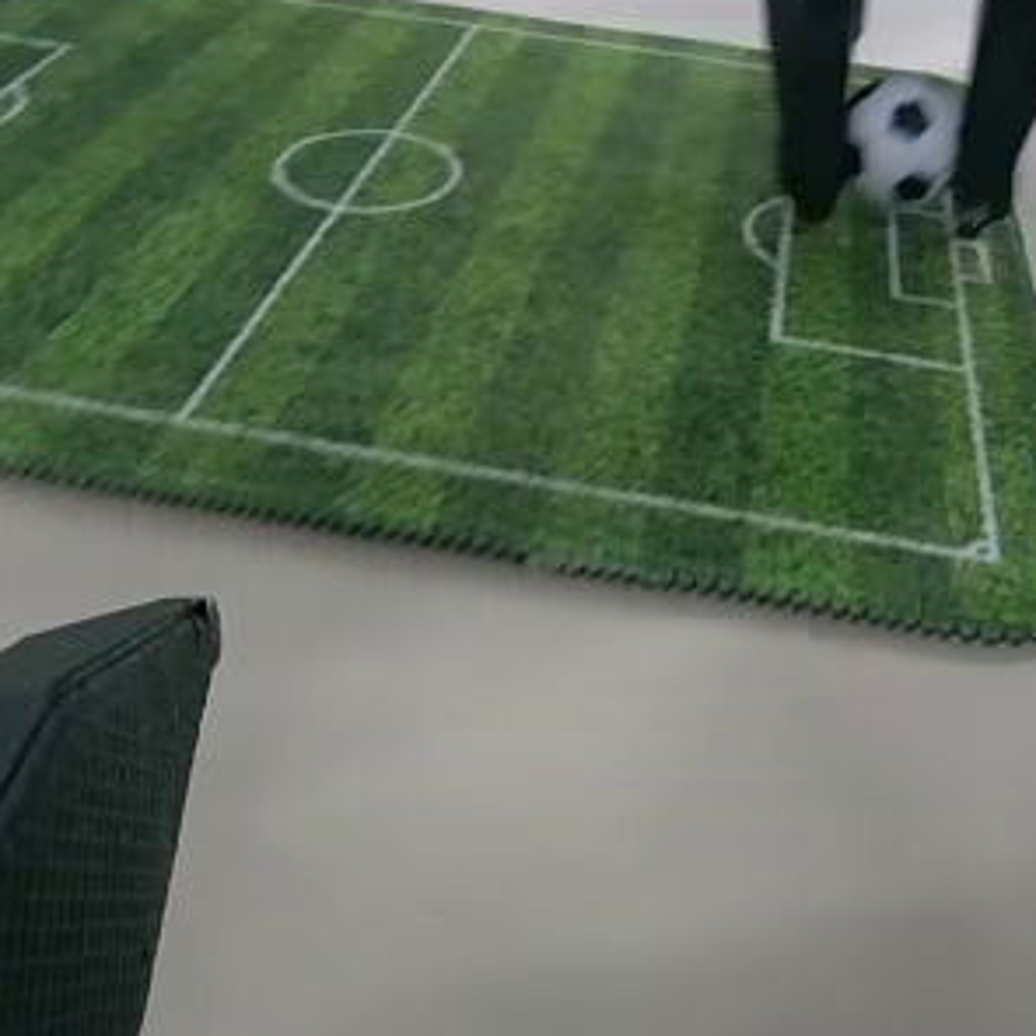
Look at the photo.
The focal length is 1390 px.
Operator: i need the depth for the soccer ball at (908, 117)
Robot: about 0.244 metres
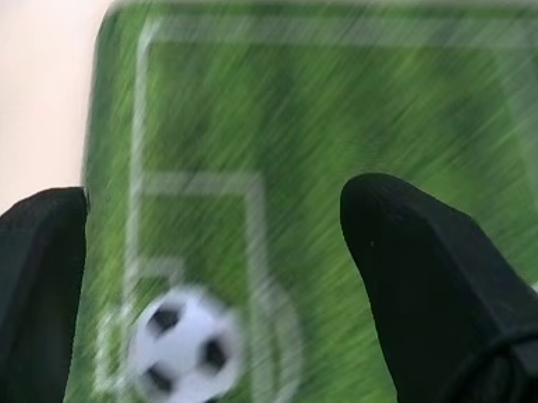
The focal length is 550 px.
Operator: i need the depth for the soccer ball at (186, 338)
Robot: about 0.129 metres
